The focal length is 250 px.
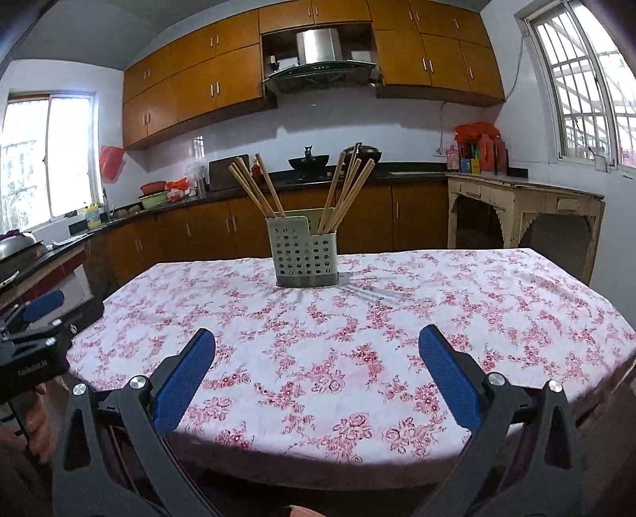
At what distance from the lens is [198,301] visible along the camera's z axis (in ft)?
1.54

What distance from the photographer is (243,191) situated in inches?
68.67

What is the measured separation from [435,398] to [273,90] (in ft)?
7.38

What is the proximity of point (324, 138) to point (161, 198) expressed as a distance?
1688mm

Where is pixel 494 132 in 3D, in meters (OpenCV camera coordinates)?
(1.549, -1.109, 1.525)

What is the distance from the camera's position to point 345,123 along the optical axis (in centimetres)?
192.1

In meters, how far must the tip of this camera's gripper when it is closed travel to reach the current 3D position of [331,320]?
0.26

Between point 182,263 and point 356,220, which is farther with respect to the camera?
point 356,220

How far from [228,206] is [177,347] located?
1527 millimetres

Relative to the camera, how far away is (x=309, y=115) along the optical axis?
1.93 meters

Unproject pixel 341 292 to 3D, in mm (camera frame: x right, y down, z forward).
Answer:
(45, 64, 464)

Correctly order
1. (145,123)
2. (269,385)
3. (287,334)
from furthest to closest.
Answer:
(145,123) > (287,334) > (269,385)

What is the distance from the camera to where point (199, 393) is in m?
0.24

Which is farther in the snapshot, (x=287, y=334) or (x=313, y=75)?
(x=313, y=75)

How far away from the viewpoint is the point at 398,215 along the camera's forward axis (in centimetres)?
160.4

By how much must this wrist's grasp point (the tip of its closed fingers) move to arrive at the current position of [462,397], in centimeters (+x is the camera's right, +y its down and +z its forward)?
(5.0, 1.2, -6.4)

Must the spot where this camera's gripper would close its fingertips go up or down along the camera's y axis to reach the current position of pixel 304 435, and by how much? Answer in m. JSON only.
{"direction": "down", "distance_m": 0.136}

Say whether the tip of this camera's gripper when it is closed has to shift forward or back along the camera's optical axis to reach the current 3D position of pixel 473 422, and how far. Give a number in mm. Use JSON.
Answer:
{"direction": "back", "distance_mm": 76}

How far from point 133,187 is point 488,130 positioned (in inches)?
140.55

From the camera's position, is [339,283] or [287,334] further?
[339,283]

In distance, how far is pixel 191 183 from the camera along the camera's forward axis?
2159 millimetres

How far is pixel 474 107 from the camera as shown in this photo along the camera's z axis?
5.494ft

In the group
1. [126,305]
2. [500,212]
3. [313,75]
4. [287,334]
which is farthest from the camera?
[313,75]

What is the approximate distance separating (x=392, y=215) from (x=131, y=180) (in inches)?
103.60

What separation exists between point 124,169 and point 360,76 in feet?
8.07

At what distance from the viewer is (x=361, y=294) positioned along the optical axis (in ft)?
1.48

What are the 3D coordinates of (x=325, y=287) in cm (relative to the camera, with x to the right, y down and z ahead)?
(1.6, 5.7, 49.0)
